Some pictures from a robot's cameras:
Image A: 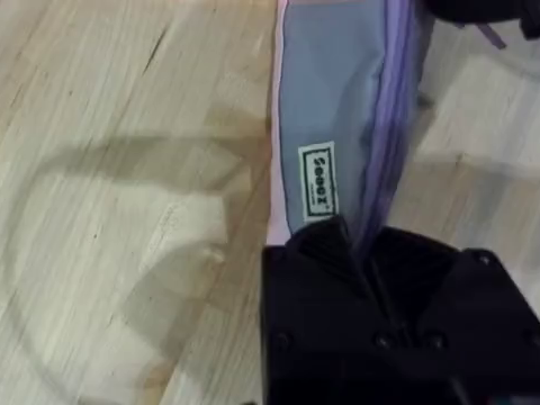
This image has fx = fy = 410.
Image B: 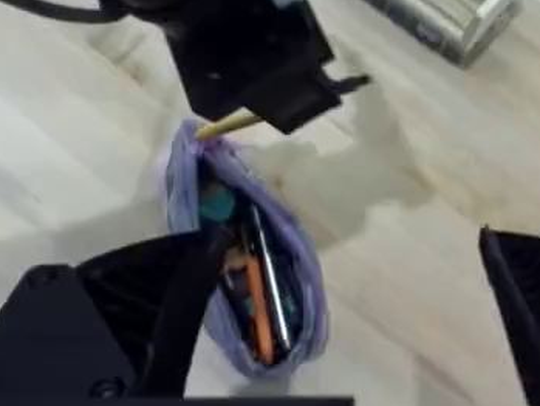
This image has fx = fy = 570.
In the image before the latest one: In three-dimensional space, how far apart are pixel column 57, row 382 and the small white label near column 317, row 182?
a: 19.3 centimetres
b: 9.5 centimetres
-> a
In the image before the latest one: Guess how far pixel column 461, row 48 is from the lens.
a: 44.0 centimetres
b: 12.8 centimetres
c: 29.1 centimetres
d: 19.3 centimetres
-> c
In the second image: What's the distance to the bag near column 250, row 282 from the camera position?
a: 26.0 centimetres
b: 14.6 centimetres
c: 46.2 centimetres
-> c
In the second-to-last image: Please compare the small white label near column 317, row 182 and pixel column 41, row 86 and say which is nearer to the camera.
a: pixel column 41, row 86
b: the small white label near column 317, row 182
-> b
